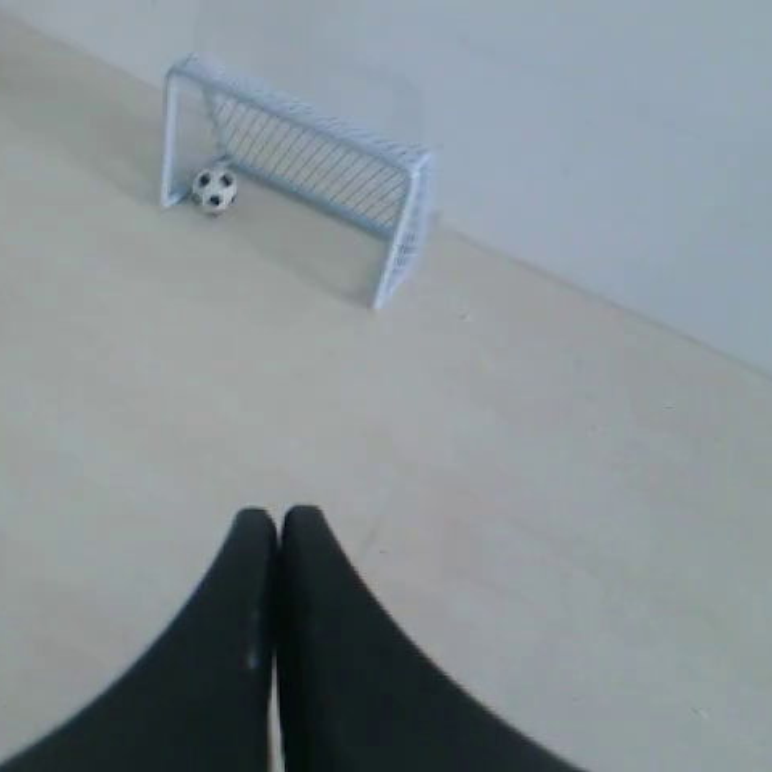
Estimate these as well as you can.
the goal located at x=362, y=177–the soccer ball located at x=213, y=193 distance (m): 0.13
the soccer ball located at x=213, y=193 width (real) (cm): 4
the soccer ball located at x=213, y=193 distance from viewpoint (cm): 66
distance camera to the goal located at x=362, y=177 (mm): 662
